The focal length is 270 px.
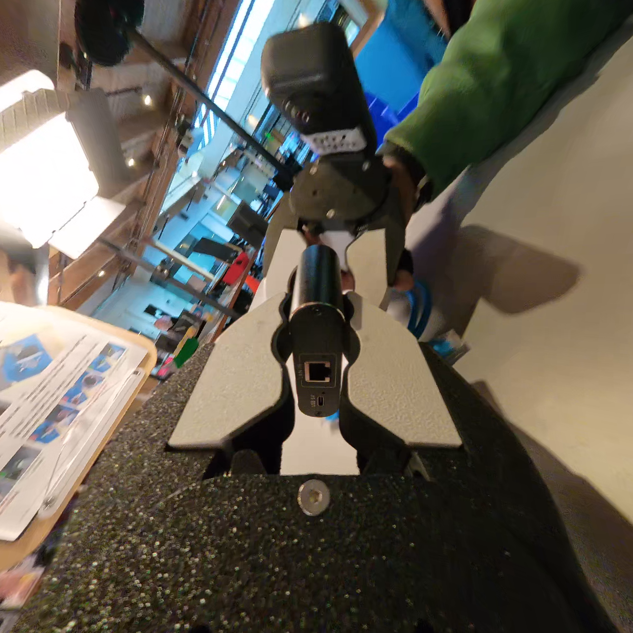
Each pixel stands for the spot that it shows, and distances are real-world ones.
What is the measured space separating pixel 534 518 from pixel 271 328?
8.4 cm

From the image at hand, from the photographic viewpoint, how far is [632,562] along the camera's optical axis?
0.088 meters

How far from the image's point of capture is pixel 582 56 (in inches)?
8.74

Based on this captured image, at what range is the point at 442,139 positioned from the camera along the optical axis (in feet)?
0.764

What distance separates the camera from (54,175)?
53.6 centimetres

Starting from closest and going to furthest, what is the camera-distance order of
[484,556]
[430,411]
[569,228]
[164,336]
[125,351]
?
[484,556], [430,411], [569,228], [125,351], [164,336]

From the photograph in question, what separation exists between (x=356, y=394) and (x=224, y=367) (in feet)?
0.135

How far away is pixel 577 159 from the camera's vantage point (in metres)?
0.185

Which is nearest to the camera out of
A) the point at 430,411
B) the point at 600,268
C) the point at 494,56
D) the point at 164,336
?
the point at 430,411

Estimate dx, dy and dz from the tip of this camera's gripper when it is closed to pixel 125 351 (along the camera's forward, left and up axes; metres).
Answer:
(0.344, 0.351, -0.074)

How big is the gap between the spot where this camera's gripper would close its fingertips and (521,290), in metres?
0.132

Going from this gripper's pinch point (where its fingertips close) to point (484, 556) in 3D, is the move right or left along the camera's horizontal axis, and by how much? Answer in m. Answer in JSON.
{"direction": "right", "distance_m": 0.027}

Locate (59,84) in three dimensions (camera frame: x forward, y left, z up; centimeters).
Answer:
(283.8, 274.6, 248.2)

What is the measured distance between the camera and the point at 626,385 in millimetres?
111

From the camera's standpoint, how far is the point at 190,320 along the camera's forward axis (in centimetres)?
392.7

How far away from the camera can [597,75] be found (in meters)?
0.210

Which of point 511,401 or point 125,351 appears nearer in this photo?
point 511,401

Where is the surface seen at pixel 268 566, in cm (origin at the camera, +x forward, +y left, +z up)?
(4.1, 0.7, -3.9)

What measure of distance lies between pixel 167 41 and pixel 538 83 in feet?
21.127

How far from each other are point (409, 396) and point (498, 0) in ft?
1.075

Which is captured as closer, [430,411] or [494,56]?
[430,411]

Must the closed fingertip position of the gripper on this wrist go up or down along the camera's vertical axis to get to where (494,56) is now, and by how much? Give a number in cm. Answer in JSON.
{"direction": "up", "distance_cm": 19.8}

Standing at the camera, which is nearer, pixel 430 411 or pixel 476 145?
pixel 430 411

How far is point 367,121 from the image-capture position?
0.549 feet

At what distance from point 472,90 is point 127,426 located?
1.042ft

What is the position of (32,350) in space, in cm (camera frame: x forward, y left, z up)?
(42.9, 45.9, -5.6)

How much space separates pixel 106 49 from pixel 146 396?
188.7cm
